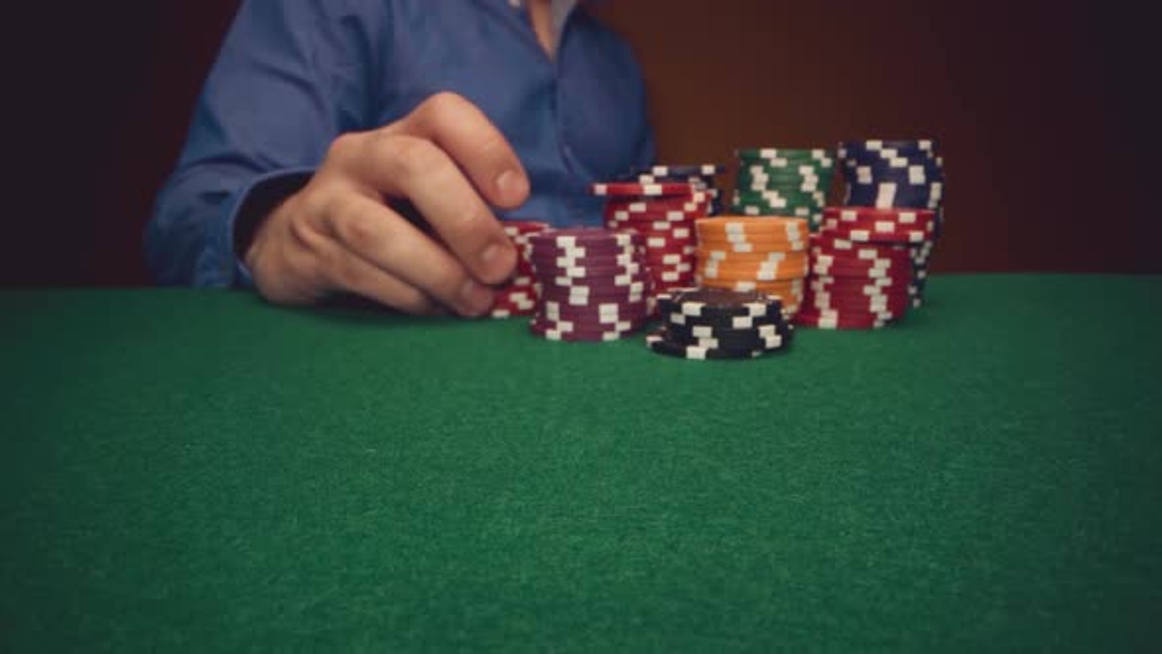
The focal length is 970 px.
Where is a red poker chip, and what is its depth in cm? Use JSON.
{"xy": [883, 215], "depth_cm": 34.2}
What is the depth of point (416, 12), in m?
0.435
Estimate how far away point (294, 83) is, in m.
0.413
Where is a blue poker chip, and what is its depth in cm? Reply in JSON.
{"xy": [889, 144], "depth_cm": 37.8}
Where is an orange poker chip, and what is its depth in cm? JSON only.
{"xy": [753, 225], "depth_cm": 32.9}
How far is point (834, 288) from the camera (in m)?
0.329
